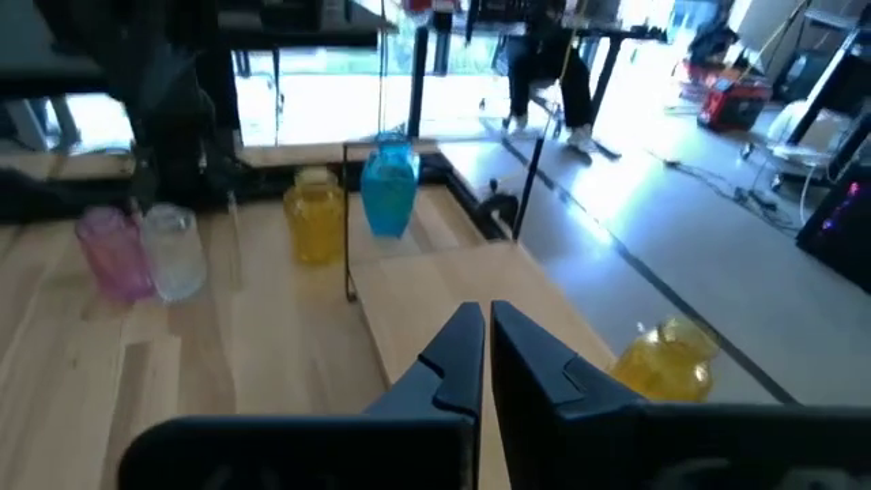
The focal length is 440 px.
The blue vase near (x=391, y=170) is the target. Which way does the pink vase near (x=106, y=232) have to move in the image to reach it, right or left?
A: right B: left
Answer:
A
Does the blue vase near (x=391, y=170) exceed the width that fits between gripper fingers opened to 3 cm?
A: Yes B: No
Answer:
A
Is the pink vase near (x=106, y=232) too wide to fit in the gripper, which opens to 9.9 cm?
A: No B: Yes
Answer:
A
